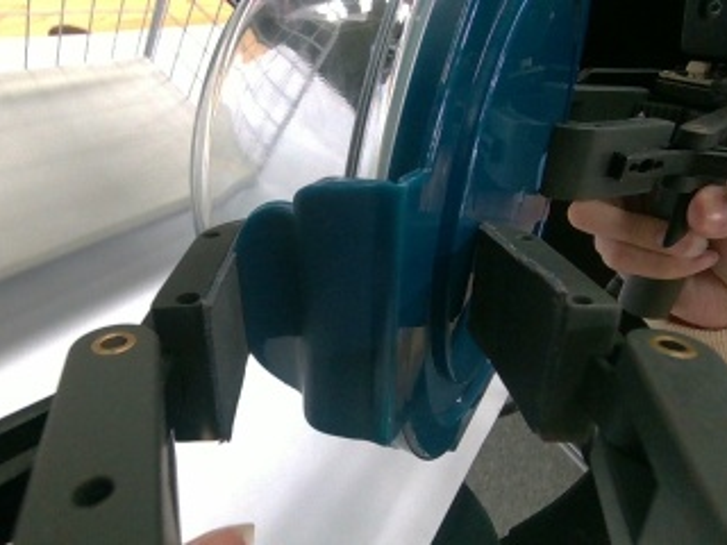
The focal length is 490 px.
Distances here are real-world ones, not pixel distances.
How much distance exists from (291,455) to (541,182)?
0.756 feet

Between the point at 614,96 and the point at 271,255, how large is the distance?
18.6 centimetres

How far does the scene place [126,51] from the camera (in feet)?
1.445

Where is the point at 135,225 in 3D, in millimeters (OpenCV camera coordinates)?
(-161, -33, 336)

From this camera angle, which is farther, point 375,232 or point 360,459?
point 360,459

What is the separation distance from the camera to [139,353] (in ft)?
0.221

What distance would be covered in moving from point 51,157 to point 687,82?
1.217 feet

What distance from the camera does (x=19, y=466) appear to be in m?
0.061

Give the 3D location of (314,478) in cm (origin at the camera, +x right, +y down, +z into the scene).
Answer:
(-3.1, 13.0, 31.0)

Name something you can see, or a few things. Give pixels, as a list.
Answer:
- body appeared transparent [305, 103]
- teal lid [485, 137]

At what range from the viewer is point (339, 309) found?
0.301 feet

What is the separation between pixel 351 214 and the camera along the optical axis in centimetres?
8.5

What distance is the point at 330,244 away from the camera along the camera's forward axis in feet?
0.287

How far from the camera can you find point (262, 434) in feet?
1.008

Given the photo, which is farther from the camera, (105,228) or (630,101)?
(105,228)

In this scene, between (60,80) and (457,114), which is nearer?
(457,114)

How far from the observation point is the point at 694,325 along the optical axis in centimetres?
27.8

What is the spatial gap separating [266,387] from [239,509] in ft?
0.260
